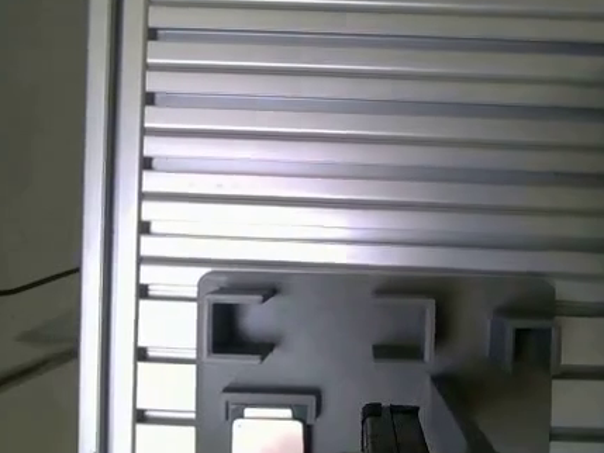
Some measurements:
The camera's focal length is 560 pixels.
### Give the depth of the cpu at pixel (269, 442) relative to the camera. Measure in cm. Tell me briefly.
32.3cm.

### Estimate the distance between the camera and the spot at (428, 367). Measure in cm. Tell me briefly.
Around 32.9cm.

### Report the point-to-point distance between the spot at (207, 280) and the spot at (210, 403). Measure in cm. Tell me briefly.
Best guess: 7.5cm.

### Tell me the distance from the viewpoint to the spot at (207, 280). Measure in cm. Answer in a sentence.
It's 34.5cm away.

